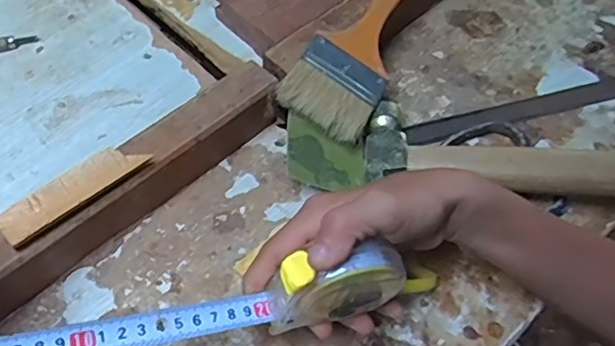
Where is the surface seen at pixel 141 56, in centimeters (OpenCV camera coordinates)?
(-15.1, -10.6, 52.1)

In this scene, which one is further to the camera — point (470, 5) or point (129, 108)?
point (470, 5)

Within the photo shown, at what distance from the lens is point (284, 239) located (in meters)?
0.338

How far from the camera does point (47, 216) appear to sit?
1.162ft

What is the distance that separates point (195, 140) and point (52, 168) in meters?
0.126

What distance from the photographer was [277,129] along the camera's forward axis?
47.8cm

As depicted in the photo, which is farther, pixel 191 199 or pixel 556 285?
pixel 191 199

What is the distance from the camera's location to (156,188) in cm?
40.8

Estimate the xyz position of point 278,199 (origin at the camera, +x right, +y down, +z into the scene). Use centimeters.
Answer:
(-2.3, 2.0, 44.6)

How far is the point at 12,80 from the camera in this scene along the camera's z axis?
1.625 ft

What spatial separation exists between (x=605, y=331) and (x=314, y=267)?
0.209m

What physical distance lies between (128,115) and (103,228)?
12.4cm

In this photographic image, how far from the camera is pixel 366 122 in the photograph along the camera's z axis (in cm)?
45.9

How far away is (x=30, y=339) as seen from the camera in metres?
0.281

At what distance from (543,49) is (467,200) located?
27.0 centimetres

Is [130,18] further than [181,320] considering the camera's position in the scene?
Yes

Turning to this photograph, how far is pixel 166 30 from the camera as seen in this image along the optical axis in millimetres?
545

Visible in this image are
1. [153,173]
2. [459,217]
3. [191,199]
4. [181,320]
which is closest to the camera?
[181,320]

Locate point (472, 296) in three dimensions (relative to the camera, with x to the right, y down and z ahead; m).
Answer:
(0.110, 0.083, 0.414)

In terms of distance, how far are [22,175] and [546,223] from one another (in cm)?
37.2

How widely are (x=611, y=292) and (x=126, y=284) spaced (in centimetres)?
30.8

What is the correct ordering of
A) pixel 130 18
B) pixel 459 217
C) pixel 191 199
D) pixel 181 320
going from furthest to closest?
pixel 130 18
pixel 191 199
pixel 459 217
pixel 181 320

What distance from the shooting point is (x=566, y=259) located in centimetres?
37.6
